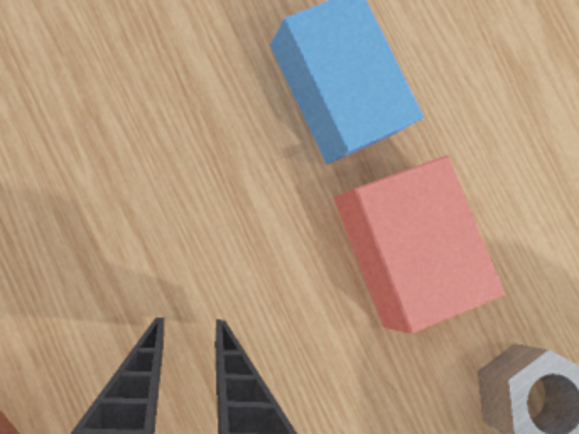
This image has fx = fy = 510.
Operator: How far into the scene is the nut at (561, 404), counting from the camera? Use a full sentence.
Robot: Looking through the camera, the nut at (561, 404) is about 20.5 cm away.
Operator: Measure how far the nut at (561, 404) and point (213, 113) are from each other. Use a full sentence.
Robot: The segment joining the nut at (561, 404) and point (213, 113) has a length of 16.5 cm.
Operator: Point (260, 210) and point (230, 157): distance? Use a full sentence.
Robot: As the crow flies, point (260, 210) to point (230, 157) is 2.3 cm.
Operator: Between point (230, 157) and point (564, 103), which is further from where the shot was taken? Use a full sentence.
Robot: Between point (564, 103) and point (230, 157), the greater distance from the camera belongs to point (564, 103).
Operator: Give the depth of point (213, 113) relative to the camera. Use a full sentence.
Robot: Along the camera's viewing axis, point (213, 113) is 18.9 cm out.
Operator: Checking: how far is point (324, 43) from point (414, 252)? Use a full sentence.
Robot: distance from point (324, 43) to point (414, 252) is roughly 7.8 cm
